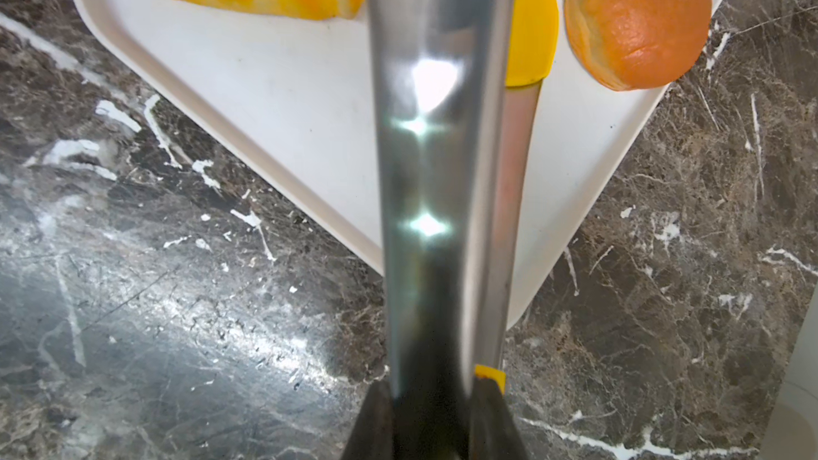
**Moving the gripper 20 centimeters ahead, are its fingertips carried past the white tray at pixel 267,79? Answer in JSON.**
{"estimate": true}

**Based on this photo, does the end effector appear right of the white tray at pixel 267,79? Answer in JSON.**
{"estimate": true}

